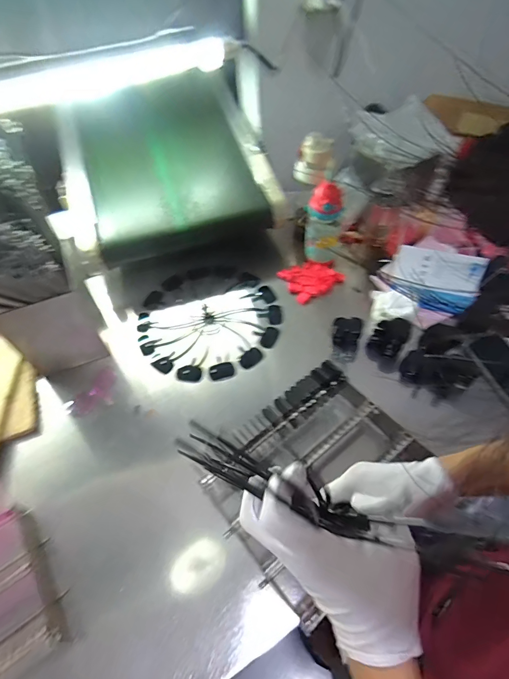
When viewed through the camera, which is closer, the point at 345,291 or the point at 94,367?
the point at 94,367

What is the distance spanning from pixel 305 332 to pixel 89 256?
0.504m

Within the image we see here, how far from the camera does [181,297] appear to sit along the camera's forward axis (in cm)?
89.7

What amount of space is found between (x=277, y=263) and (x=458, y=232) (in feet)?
1.470

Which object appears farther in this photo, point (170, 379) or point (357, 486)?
point (170, 379)

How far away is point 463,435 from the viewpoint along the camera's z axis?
77.4 centimetres

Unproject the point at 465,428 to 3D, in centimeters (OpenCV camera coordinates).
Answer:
(43.2, 18.1, 76.6)

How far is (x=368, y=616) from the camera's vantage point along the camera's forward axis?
0.254 meters

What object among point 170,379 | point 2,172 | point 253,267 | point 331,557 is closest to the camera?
point 331,557

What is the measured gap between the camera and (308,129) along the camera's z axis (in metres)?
0.965

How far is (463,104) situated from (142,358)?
101.1 cm

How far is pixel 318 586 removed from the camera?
26.3 centimetres

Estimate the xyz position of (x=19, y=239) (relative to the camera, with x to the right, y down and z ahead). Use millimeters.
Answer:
(-311, -132, 494)

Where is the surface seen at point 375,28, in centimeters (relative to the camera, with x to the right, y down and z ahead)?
(24.7, -63.5, 76.7)

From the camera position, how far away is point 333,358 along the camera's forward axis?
0.807 meters

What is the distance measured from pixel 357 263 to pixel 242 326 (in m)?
0.325

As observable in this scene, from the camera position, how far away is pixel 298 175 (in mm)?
859

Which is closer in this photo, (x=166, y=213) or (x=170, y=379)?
(x=170, y=379)

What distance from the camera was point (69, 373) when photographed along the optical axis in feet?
2.535

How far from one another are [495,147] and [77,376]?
116.8cm

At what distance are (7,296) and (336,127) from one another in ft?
2.694

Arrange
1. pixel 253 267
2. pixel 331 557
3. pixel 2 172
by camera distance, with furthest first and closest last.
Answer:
pixel 253 267 → pixel 2 172 → pixel 331 557

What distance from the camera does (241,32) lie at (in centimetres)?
90.9
